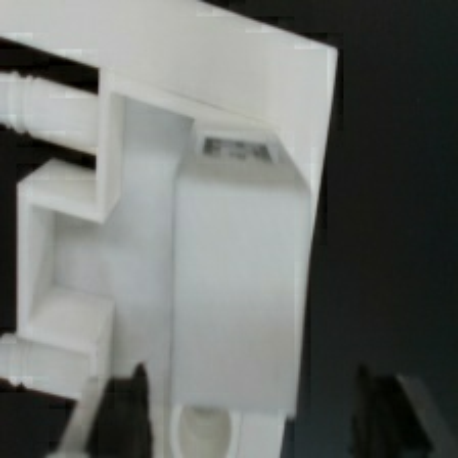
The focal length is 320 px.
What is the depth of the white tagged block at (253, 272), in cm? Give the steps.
Actual size ≈ 3.0 cm
Opposite edges: (174, 270), (305, 274)
Size in the image = √((305 − 174)² + (274 − 270)²) = 131 px
Depth = focal length × actual size / size in the image = 320 × 3.0 / 131 = 7.3 cm
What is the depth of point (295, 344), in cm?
7.7
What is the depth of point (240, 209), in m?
0.071
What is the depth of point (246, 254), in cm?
7.3
